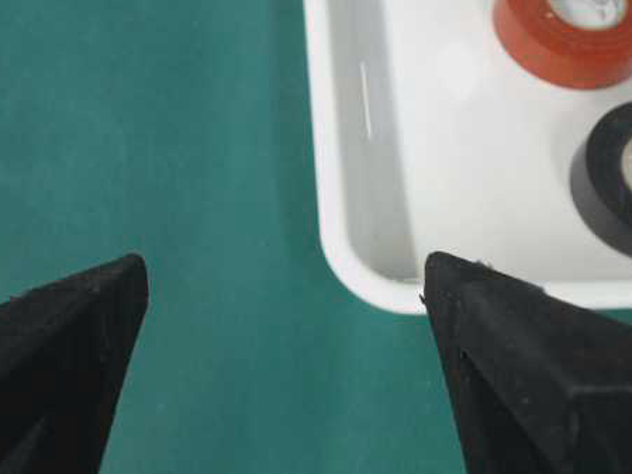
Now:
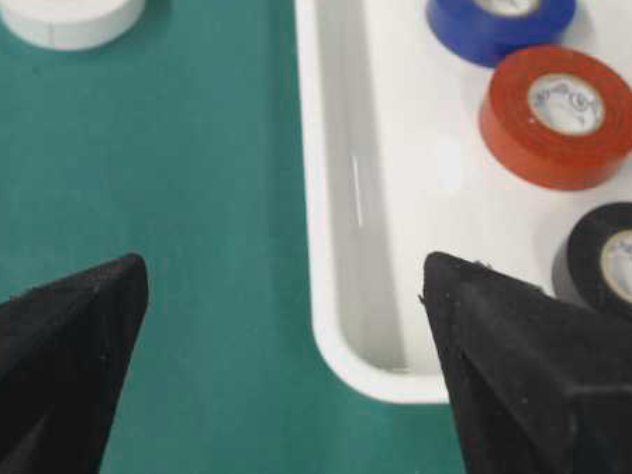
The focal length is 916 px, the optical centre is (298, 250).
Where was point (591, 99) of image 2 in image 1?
out of view
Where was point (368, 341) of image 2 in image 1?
[378, 251]
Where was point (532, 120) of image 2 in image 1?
[550, 15]
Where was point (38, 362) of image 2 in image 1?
on the gripper
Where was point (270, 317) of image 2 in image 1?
[277, 228]
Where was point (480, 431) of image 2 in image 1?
on the gripper
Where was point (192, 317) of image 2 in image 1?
[195, 229]
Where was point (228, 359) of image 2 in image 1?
[234, 272]
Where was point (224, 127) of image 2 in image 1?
[224, 29]
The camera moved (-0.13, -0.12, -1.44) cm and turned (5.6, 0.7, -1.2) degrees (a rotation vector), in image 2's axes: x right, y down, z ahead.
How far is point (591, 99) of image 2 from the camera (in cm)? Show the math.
In image 1: out of view, so can't triangulate
Depth ~ 43.3 cm
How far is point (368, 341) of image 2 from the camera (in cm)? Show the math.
In image 1: (378, 251)
Lens distortion: small
Corrected for the turn = (378, 251) rotated by (-5.6, -0.7, 1.2) degrees = (366, 342)
Parallax in x = 366 - 368 = -2 px, too small to triangulate
Depth ~ 37.6 cm
